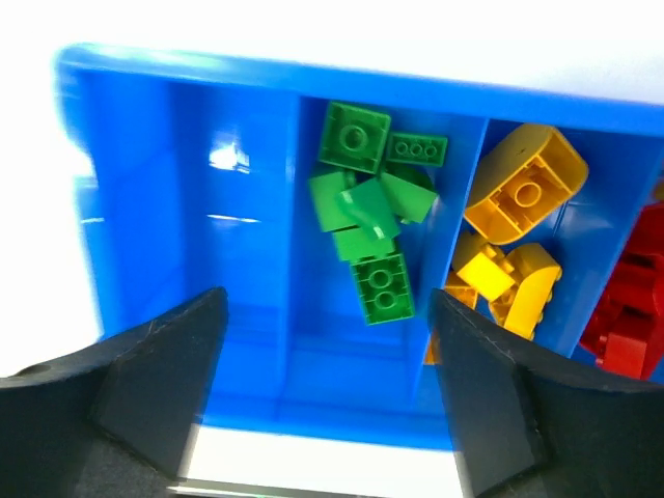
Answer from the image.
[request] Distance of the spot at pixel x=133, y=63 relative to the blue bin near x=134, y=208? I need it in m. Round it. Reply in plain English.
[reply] About 0.08 m.
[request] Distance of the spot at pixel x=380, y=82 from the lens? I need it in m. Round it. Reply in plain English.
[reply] The depth is 0.15 m.
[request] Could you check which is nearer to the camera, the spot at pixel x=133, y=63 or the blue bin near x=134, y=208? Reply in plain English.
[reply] The spot at pixel x=133, y=63.
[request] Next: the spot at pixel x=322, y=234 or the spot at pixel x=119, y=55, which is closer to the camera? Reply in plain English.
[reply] The spot at pixel x=119, y=55 is in front.
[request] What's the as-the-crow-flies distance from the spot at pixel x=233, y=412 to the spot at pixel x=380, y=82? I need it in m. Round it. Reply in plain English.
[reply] 0.19 m or so.
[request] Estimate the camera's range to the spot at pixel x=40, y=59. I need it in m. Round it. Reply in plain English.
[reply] 0.22 m, roughly.
